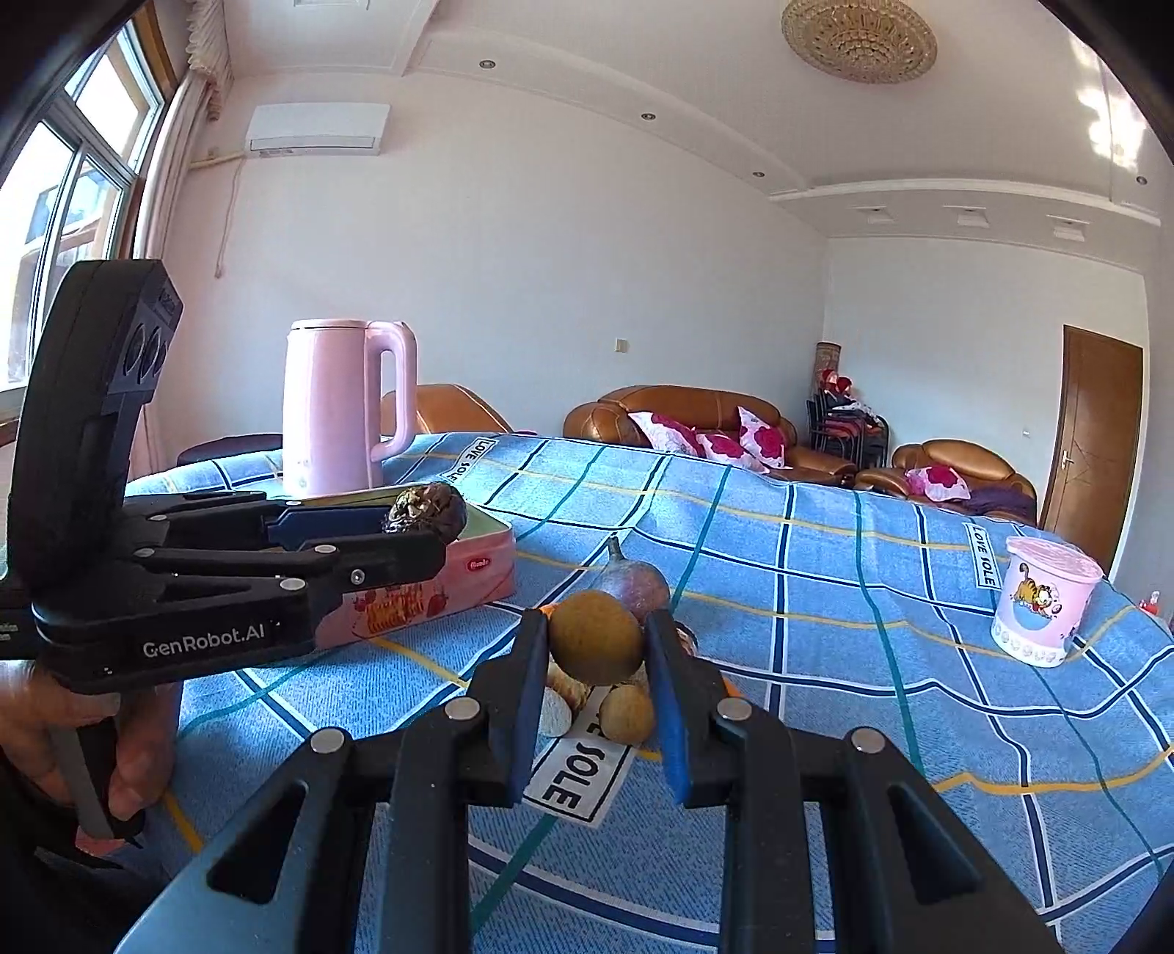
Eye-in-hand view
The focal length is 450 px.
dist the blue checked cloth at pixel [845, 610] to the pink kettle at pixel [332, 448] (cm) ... 54.5
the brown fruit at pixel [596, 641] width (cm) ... 2.7
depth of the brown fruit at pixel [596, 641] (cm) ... 11.0
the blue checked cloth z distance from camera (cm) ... 29.6
